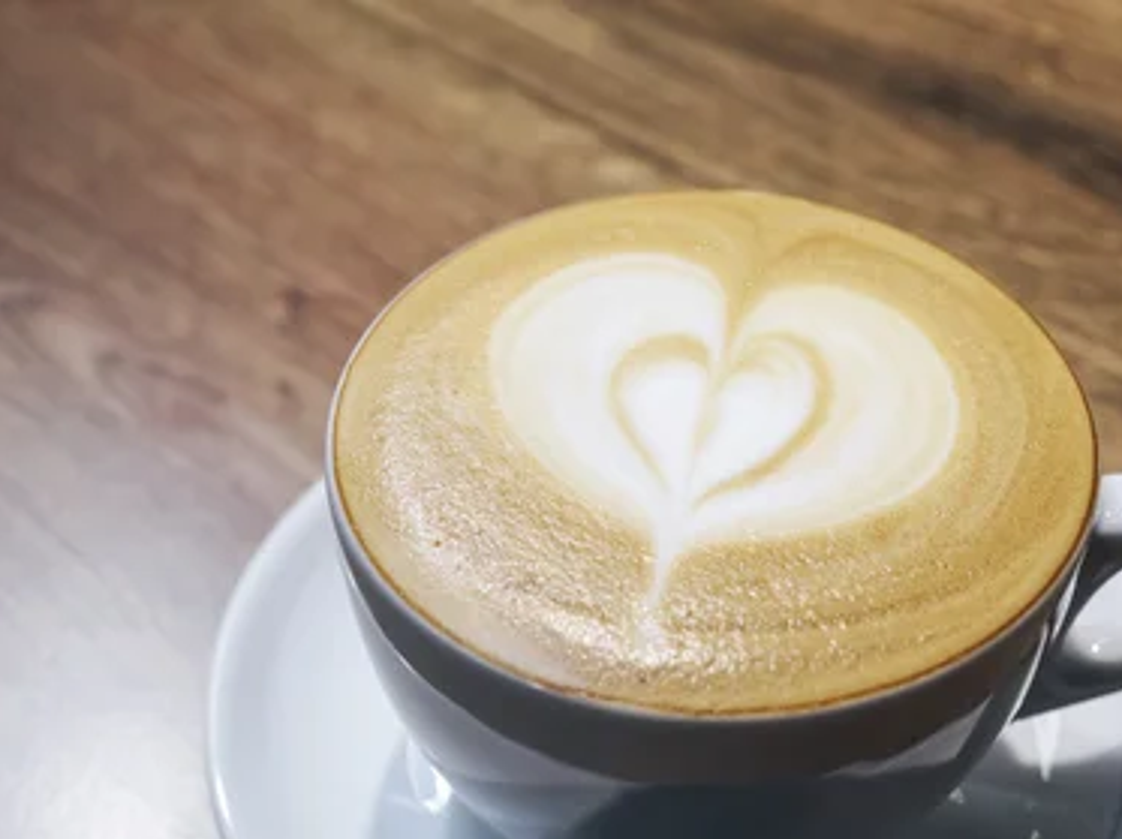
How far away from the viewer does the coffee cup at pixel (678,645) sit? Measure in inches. 12.5
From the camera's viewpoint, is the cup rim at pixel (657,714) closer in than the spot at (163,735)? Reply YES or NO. YES
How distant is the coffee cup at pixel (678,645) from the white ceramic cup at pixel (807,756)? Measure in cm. 2.2
